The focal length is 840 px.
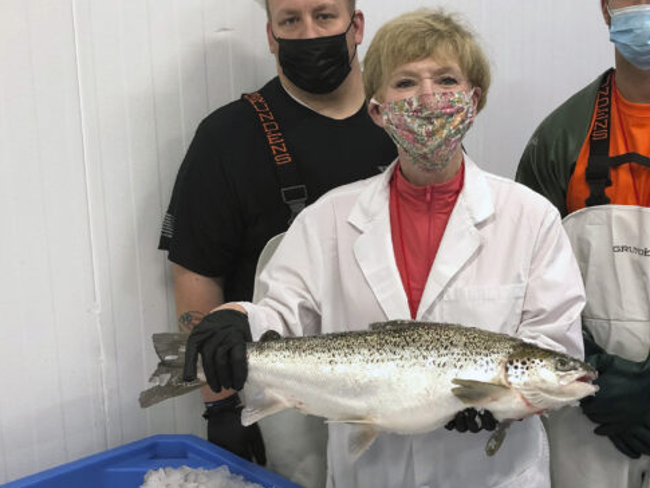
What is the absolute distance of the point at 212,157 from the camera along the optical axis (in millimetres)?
2244

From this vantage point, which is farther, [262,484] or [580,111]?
[580,111]

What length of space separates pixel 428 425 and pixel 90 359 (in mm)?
1107

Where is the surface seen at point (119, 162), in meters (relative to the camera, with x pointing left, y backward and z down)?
(0.55, -2.33, -0.22)

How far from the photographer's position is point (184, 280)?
228 cm

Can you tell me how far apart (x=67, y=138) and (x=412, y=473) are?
1.22 metres

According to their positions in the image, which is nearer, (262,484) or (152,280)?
(262,484)

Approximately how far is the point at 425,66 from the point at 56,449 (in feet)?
4.66

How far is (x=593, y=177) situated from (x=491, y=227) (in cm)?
63

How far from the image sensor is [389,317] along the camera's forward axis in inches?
71.9

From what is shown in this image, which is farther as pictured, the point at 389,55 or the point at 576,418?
the point at 576,418

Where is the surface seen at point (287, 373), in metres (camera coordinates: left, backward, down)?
(0.07, -1.67, 0.26)

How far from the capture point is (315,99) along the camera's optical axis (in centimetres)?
232

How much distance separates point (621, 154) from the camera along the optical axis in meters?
2.30

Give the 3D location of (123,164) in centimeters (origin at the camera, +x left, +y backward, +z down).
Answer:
(54, -233, -21)

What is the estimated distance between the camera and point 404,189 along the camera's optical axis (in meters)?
1.93

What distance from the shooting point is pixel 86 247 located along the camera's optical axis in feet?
7.53

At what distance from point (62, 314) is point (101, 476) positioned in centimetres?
44

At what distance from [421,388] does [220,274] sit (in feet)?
2.89

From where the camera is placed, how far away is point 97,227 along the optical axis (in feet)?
7.58

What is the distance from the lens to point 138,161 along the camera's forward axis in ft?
7.75
